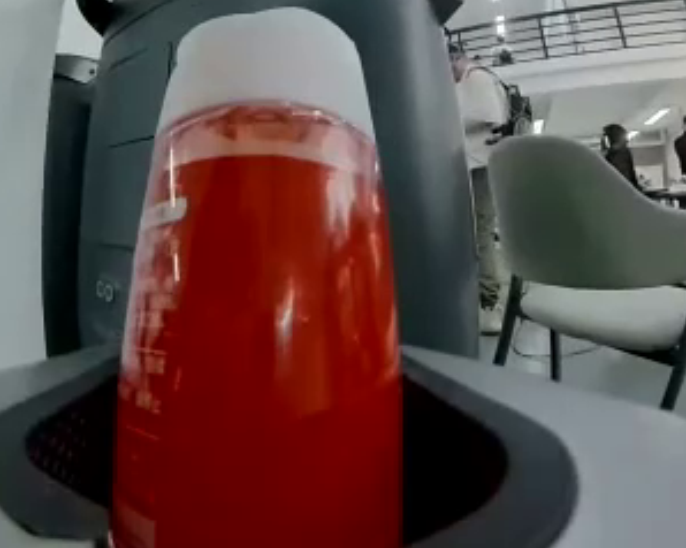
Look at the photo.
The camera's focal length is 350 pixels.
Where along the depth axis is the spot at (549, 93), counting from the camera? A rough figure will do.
Approx. 418 cm.
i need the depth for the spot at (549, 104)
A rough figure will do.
Approx. 443 cm.
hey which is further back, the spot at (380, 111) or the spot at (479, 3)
The spot at (479, 3).
